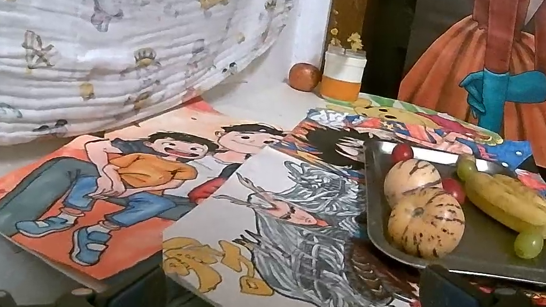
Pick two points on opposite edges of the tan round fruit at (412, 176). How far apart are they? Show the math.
True size ≈ 4.8 cm
Edges: (383, 189), (435, 167)
Size in the image = √((435 − 383)² + (189 − 167)²) = 56 px
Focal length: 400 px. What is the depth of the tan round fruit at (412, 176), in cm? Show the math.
Depth = focal length × true size / size in the image = 400 × 4.8 / 56 = 34.3 cm
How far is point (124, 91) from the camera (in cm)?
35.0
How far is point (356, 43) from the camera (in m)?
0.67
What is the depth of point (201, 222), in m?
0.25
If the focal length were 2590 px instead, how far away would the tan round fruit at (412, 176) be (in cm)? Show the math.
Depth = focal length × true size / size in the image = 2590 × 4.8 / 56 = 222.0 cm
